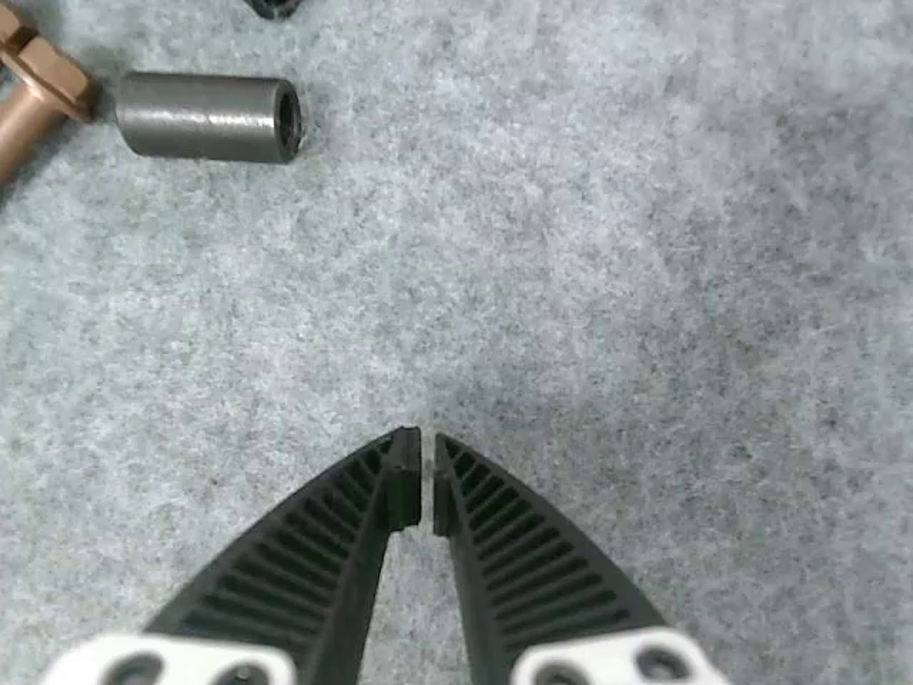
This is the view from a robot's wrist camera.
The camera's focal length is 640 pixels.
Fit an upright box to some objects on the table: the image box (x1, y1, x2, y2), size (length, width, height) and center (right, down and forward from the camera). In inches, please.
- dark metal cylinder: [116, 71, 302, 163]; [1.4, 0.6, 0.6]; [-2.1, -1.9, 5.6] in

